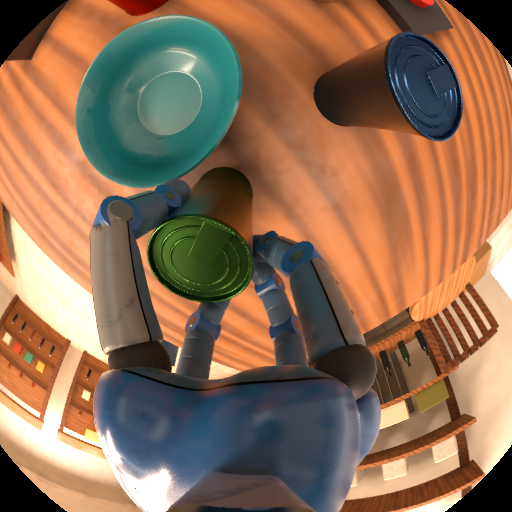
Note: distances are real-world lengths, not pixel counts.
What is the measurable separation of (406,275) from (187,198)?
346mm

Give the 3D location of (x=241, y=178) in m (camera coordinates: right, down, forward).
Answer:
(-0.012, -0.067, 0.155)

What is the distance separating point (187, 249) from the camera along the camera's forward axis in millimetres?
92

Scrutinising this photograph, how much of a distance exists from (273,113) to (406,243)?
0.246 meters

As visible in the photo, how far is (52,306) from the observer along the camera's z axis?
1815 mm

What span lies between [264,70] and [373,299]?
0.362 m

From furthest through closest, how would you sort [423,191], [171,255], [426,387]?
[426,387]
[423,191]
[171,255]

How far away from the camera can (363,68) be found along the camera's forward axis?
5.0 cm

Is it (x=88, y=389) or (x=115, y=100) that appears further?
(x=88, y=389)

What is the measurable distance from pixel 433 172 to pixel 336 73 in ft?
0.622

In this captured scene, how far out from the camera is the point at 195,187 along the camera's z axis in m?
0.120

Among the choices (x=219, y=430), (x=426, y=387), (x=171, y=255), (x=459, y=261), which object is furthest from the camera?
(x=426, y=387)

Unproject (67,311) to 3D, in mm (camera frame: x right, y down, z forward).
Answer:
(-2886, 850, 1829)

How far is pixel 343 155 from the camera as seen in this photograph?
6.14 inches

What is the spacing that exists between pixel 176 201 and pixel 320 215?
15.6 cm

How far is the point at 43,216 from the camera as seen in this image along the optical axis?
0.172 m

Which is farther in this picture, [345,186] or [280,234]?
[280,234]

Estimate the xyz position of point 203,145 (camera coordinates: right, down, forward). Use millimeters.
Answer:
(-39, -83, 124)

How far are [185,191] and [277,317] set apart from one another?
0.094 m

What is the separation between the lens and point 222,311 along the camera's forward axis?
0.395 ft

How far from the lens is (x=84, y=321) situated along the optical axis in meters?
1.935

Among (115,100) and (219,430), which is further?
(115,100)

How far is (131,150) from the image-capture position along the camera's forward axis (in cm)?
12.9
